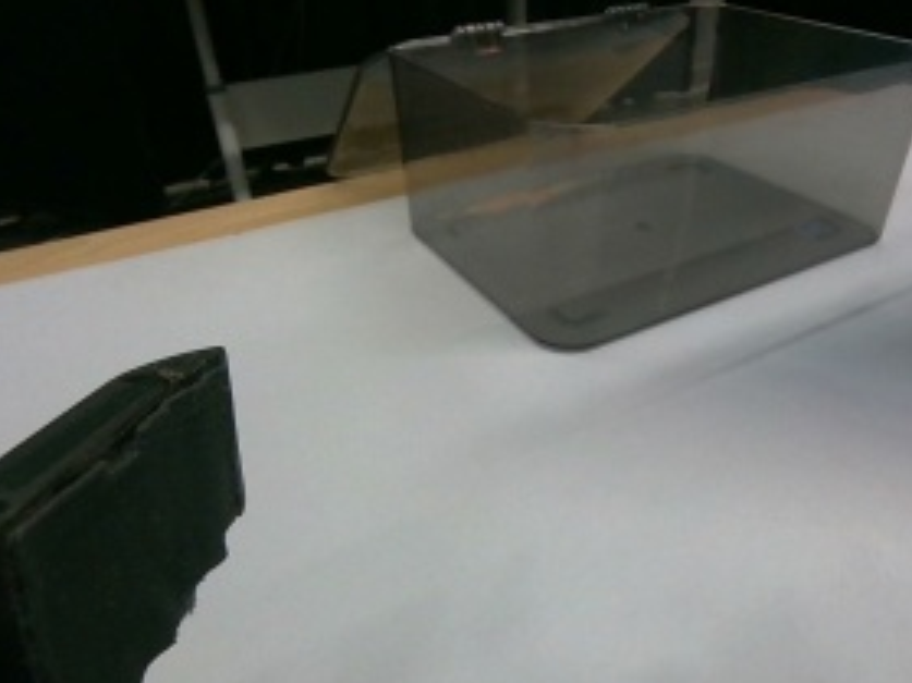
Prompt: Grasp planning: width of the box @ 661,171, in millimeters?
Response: 257 mm wide.

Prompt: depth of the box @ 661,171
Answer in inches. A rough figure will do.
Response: I'd say 11 in.

